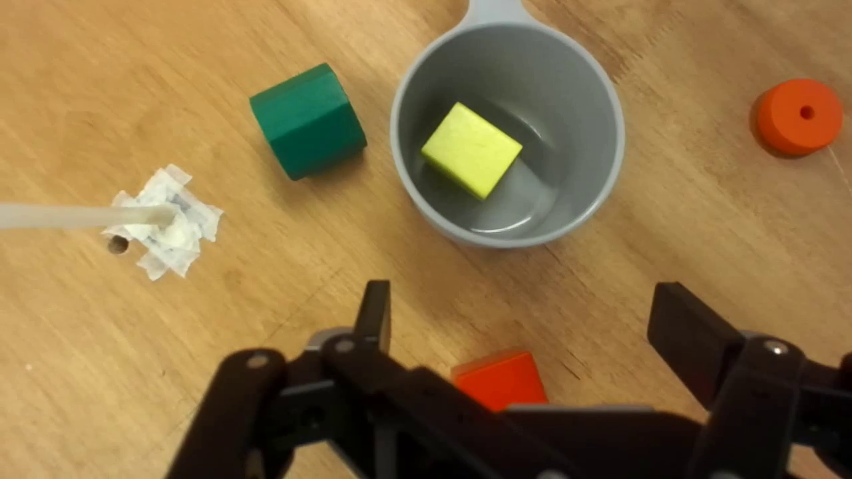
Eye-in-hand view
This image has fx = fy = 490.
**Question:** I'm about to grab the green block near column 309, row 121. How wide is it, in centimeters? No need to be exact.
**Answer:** 4 centimeters

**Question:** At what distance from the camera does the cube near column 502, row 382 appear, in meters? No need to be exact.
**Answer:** 0.19 meters

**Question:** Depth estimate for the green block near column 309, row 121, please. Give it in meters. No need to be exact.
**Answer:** 0.20 meters

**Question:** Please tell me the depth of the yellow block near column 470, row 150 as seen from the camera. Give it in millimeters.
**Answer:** 202 millimeters

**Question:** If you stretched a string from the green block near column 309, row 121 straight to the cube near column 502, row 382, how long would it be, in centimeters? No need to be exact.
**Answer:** 13 centimeters

